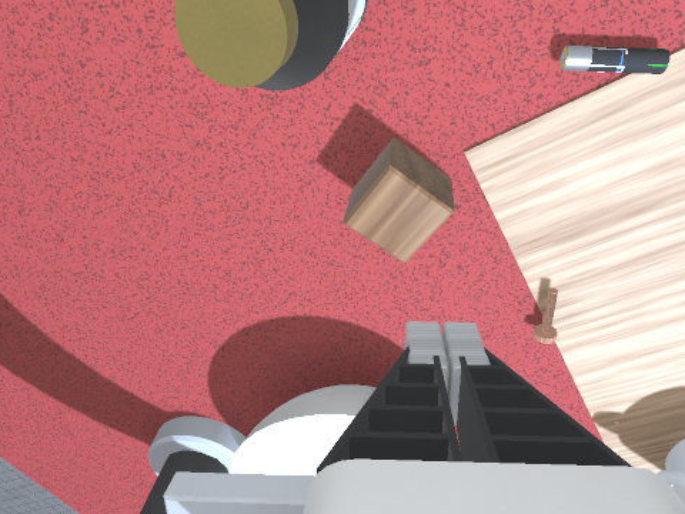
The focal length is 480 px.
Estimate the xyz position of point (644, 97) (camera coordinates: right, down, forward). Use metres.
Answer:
(0.144, -0.076, 0.222)

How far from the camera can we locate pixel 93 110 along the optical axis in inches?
10.71

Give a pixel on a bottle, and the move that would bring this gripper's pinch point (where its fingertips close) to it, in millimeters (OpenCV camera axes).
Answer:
[266,39], offset (-49, -84, -12)

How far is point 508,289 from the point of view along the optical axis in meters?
0.297

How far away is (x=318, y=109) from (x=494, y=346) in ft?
0.640

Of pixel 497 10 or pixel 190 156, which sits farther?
pixel 190 156

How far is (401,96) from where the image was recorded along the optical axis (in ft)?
0.792

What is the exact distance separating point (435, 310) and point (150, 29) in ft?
0.743

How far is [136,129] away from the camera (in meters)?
0.274

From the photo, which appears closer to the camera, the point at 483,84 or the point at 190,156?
the point at 483,84

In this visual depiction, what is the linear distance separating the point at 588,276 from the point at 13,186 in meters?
0.355

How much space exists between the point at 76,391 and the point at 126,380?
0.177 ft

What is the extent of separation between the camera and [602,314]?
29.6cm

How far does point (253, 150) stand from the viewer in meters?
0.271

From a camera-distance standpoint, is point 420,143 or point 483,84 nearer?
point 483,84

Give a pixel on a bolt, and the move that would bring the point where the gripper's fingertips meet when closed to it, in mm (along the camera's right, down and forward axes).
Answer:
(547, 327), offset (100, 17, 155)

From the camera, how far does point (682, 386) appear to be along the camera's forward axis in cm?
31.9

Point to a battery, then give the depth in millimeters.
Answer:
(614, 59), 206 millimeters

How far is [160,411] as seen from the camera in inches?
16.56

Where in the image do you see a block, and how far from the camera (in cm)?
[400, 202], 23.1 cm

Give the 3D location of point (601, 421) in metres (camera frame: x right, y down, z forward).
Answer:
(0.194, 0.123, 0.350)
